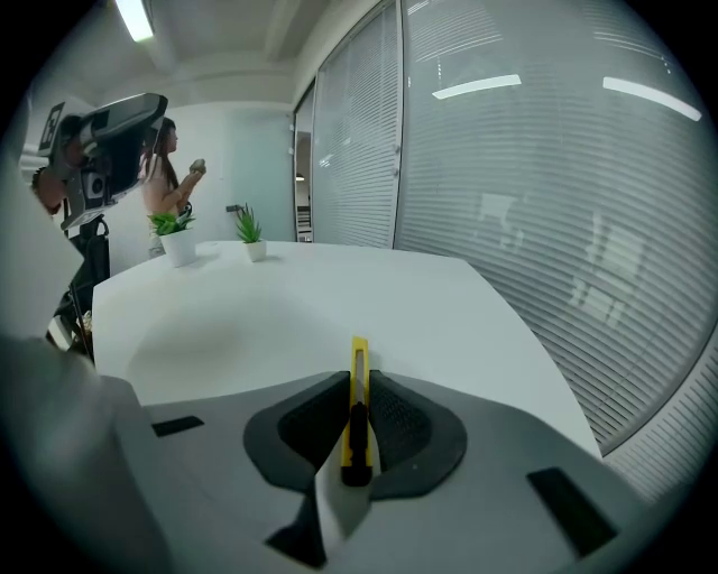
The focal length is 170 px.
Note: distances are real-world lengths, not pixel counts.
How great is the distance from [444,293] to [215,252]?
0.655 meters

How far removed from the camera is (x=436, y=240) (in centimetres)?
55.6

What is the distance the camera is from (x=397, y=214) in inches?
26.31

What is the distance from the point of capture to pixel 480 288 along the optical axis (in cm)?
28.3

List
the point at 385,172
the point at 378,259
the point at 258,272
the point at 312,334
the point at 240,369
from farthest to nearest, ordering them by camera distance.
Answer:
the point at 385,172 > the point at 378,259 > the point at 258,272 > the point at 312,334 > the point at 240,369

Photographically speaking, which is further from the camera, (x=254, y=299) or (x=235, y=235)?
(x=235, y=235)

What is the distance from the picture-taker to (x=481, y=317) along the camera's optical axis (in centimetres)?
19.8

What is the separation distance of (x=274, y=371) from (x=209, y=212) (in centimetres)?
250.6

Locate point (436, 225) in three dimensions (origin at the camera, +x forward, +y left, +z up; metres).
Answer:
(0.541, -0.266, 0.218)

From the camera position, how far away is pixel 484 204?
389 mm

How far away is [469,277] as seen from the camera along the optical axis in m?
0.331

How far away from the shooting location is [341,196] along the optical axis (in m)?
1.003

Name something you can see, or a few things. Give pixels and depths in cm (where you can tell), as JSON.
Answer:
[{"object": "white table", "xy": [337, 303], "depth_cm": 21.7}, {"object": "yellow utility knife", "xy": [359, 387]}]

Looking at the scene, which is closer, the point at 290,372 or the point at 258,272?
the point at 290,372

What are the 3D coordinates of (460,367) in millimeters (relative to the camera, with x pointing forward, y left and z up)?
(130, -89, -70)

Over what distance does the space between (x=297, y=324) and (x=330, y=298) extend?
0.065m

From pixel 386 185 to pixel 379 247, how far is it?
0.930ft

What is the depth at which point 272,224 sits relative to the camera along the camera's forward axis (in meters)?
2.061
